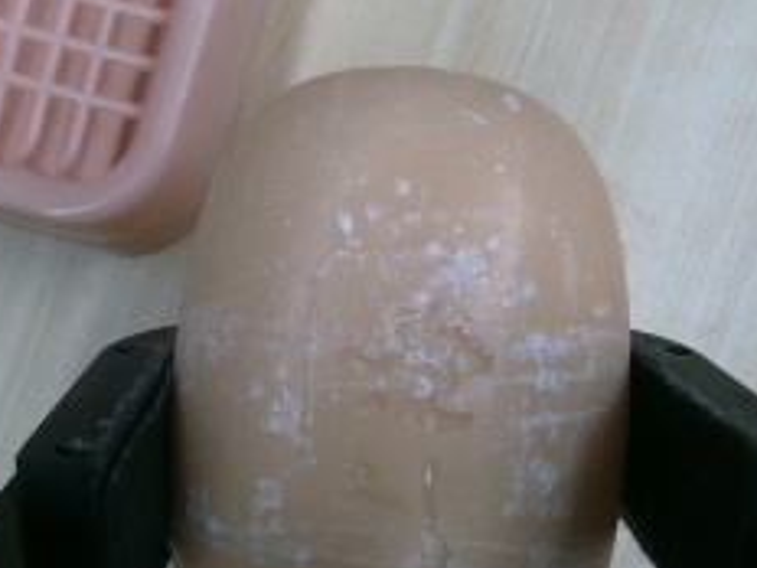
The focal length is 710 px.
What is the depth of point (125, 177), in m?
0.12
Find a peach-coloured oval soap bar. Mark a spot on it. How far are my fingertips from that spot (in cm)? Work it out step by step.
Where the fingertips would meet: pixel (390, 380), depth ≈ 11.4 cm
Peach-coloured oval soap bar: pixel (402, 347), depth ≈ 7.4 cm
Forward = object depth − fingertip depth = 7.4 − 11.4 = -4.0 cm
Right of the fingertips ≈ -0.2 cm
Down from the fingertips ≈ -0.6 cm
Total distance = √(forward² + right² + down²) = √((-4.0)² + (-0.2)² + (-0.6)²) = 4.0 cm
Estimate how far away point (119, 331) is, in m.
0.16
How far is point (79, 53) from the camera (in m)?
0.12
